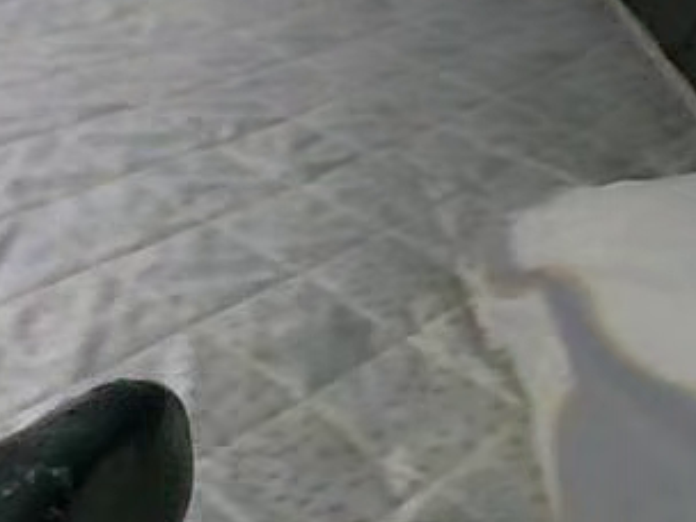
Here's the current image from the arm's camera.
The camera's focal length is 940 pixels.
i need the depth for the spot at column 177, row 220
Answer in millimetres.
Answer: 733 mm
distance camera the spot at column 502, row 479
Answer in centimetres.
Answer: 53.6 cm
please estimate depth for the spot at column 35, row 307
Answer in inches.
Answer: 24.9 in
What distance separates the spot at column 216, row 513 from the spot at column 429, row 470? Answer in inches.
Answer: 5.0 in
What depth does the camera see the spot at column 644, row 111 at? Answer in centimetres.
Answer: 95.9 cm
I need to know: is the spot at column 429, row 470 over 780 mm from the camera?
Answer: no
